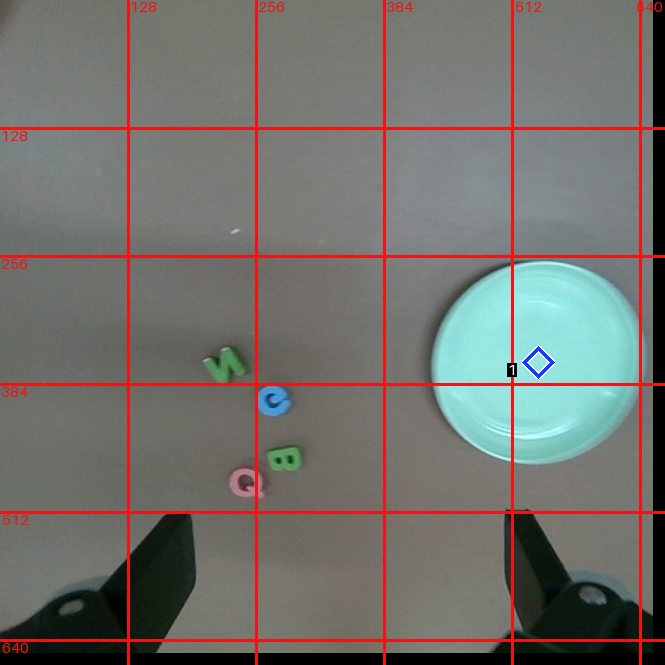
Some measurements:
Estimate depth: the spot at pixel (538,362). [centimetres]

around 52.1 centimetres

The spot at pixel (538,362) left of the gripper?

no

